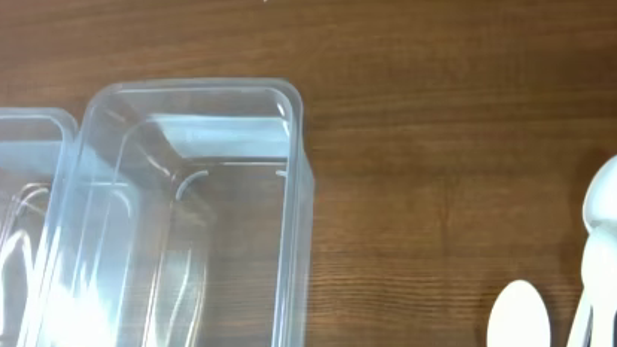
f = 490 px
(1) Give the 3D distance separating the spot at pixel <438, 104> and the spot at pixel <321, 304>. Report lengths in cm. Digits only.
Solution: 17.0
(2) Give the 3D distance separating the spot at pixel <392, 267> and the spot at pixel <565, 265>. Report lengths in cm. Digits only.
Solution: 11.2
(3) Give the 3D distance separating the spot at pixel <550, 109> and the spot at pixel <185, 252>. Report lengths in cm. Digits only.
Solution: 28.5
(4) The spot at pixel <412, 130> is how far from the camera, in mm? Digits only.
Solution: 358
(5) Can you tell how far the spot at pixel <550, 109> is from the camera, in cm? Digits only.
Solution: 34.4
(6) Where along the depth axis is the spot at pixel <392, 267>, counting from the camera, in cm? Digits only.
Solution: 32.4
